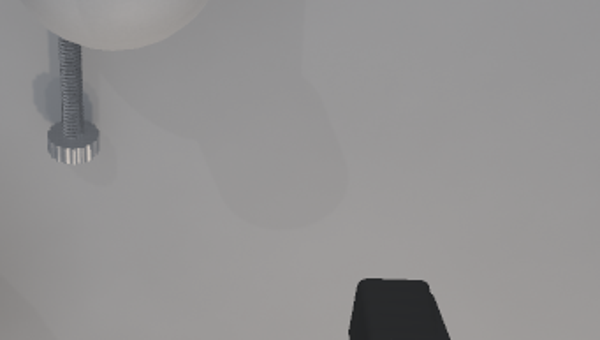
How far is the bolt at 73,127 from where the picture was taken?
11.7 inches
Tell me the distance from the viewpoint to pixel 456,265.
13.7 inches
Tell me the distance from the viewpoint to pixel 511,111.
12.4 inches
